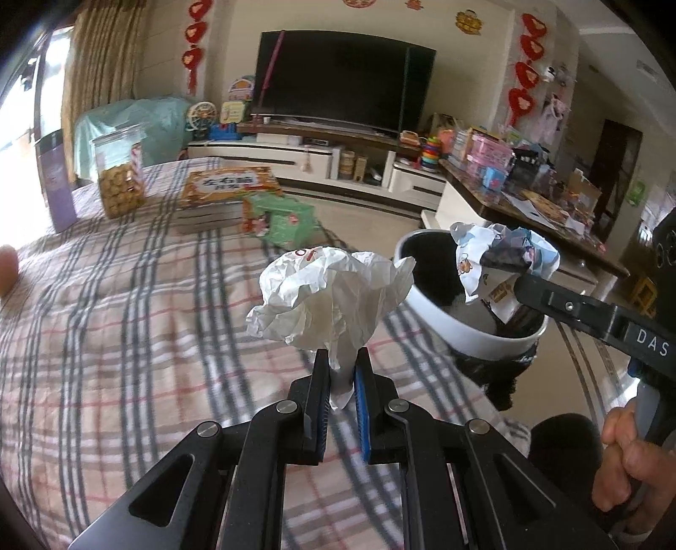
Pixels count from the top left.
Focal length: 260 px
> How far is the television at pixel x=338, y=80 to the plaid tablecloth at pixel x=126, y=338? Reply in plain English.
Just about 69.9 inches.
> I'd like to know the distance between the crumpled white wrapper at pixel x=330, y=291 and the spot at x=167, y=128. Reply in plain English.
roughly 80.4 inches
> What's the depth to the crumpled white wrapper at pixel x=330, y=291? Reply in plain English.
Estimated at 3.7 inches.
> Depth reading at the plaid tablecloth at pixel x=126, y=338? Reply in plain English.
6.3 inches or so.
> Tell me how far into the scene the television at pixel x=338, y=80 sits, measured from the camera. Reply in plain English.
Roughly 49.7 inches.
